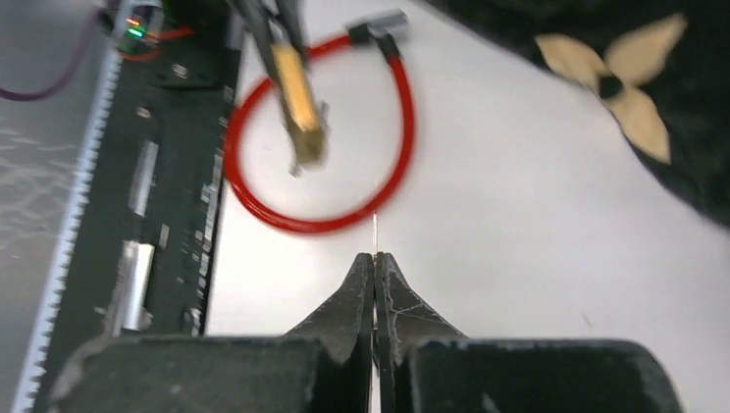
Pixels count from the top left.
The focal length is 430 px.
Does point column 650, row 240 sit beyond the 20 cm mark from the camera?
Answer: Yes.
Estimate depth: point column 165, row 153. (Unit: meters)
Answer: It's about 0.394 m away.
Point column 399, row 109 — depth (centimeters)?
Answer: The depth is 41.0 cm.
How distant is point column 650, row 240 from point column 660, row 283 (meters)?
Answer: approx 0.037 m
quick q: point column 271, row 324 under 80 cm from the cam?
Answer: Yes.
